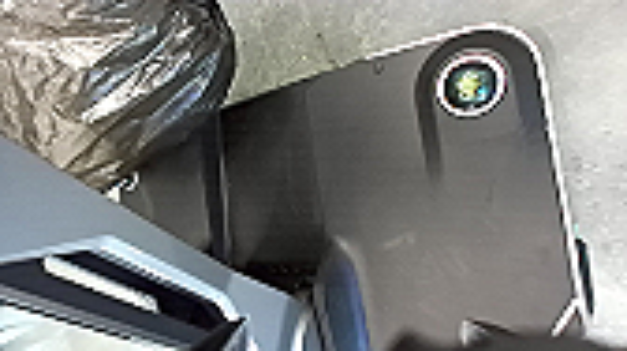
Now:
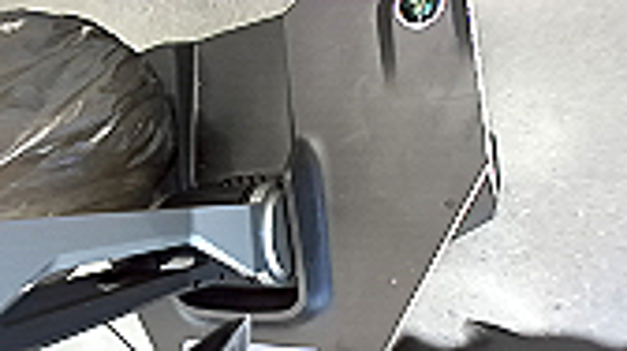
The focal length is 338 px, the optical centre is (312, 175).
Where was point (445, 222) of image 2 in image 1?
out of view
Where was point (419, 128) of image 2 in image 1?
[476, 239]
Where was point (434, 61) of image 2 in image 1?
[493, 157]
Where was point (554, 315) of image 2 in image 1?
out of view
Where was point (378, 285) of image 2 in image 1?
out of view
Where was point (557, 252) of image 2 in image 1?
out of view
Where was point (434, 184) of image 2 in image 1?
[499, 311]
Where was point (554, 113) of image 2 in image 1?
out of view
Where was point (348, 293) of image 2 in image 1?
out of view
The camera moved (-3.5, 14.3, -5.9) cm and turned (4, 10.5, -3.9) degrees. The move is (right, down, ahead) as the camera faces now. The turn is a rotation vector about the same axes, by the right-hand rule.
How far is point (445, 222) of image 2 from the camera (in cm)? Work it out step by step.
Same point in image 1: out of view, so can't triangulate
Depth by eye ≈ 37.1 cm
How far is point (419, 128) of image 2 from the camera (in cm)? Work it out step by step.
Same point in image 1: (476, 239)
Lens distortion: small
Corrected for the turn = (476, 239) rotated by (-4, -10.5, 3.9) degrees = (402, 267)
Disparity in y = 267 - 128 = 139 px
Pixels from centre = 267 - 175 = 92 px
Depth = (focal length · move down - pixels from centre · move ahead) / disparity = (338 · 14.3 - 92 · (-5.9)) / 139 = (4833.4 - (-542.8)) / 139 = 5376.2 / 139 = 38.7 cm
